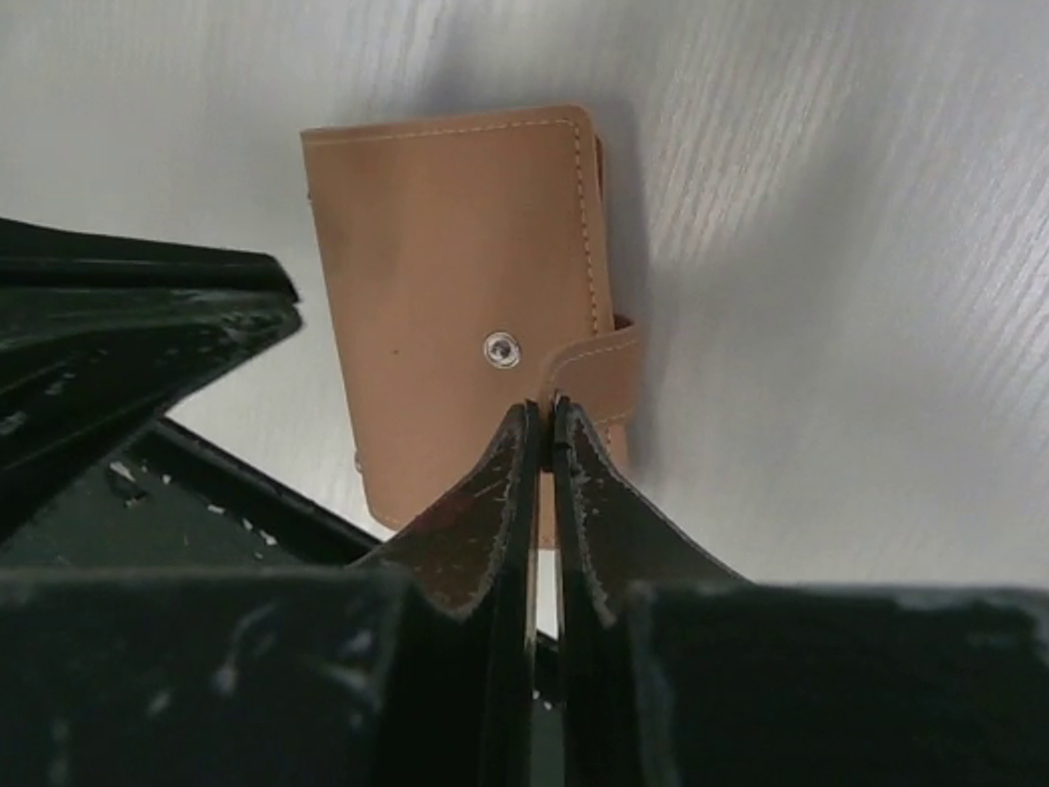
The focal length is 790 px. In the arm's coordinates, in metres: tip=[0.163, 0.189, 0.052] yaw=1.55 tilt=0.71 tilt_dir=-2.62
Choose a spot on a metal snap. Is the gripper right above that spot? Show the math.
Metal snap: at (501, 351)
Spot straight below the gripper: (595, 379)
Error right in the image ≈ -0.024 m
Error up in the image ≈ 0.002 m
Image right, in the arm's axes = (cos(yaw), sin(yaw)) = (cos(1.55), sin(1.55)) = (0.021, 1.000)
Image up, in the arm's axes = (-sin(yaw), cos(yaw)) = (-1.000, 0.021)
Move = error right × image right + error up × image up = -0.024 × (0.021, 1.000) + 0.002 × (-1.000, 0.021) = (-0.003, -0.024) m
Goal = tip + move = (0.163, 0.189) + (-0.003, -0.024) = (0.160, 0.165) m
Length of the move = √((-0.003)² + (-0.024)²) = 0.024 m
Lined up (within 0.02 m)? 0.024 ≥ 0.02, so no
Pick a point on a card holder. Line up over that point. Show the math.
Card holder: at (461, 225)
Spot straight below the gripper: (595, 379)
Error right in the image ≈ -0.033 m
Error up in the image ≈ 0.031 m
Image right, in the arm's axes = (cos(yaw), sin(yaw)) = (cos(1.55), sin(1.55)) = (0.021, 1.000)
Image up, in the arm's axes = (-sin(yaw), cos(yaw)) = (-1.000, 0.021)
Move = error right × image right + error up × image up = -0.033 × (0.021, 1.000) + 0.031 × (-1.000, 0.021) = (-0.032, -0.032) m
Goal = tip + move = (0.163, 0.189) + (-0.032, -0.032) = (0.131, 0.157) m
Length of the move = √((-0.032)² + (-0.032)²) = 0.045 m
Lined up before the move (within 0.02 m)? 0.045 ≥ 0.02, so no
